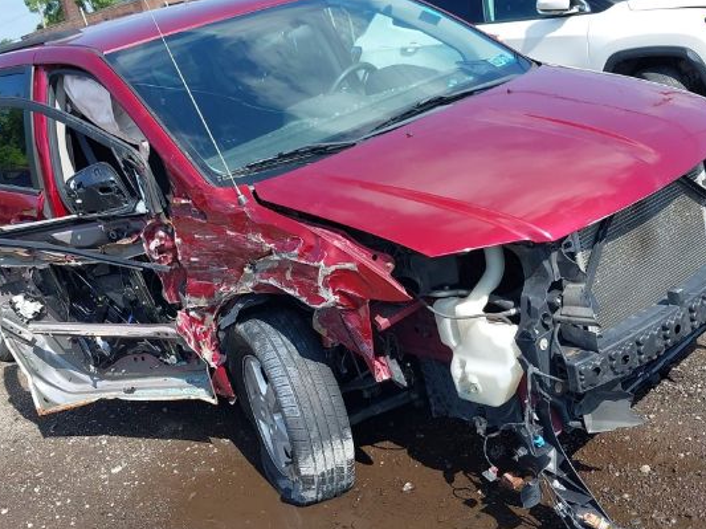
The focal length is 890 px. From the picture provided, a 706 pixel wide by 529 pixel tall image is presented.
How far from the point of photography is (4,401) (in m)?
5.92

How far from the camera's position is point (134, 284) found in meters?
4.41

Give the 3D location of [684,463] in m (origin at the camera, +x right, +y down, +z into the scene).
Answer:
(1.29, 0.78, 3.49)

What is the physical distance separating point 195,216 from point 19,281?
5.91ft

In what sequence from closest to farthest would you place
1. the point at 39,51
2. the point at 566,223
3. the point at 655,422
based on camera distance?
the point at 566,223
the point at 655,422
the point at 39,51

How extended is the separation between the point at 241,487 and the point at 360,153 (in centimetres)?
168

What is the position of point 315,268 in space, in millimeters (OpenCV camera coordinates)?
(-132, 14, 3171)

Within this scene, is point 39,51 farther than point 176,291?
Yes

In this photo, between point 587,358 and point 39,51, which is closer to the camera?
point 587,358

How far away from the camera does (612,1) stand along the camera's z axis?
7.08 m

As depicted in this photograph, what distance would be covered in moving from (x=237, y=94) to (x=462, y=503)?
2000mm

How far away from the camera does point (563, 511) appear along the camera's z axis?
3.06m

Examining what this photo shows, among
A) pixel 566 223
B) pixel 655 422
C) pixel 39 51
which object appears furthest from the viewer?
pixel 39 51

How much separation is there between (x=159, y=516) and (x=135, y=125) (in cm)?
177

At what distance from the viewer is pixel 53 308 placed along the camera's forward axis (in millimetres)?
4943

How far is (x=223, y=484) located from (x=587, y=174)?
2.25 meters

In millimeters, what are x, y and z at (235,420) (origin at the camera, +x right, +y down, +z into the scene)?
(-626, 829, 4724)

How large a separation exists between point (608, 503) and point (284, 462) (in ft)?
4.29

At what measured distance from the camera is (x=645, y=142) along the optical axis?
128 inches

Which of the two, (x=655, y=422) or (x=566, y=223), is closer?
(x=566, y=223)

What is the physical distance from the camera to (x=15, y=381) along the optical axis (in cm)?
624

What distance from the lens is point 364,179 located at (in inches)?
128

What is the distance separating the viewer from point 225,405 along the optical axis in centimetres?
494
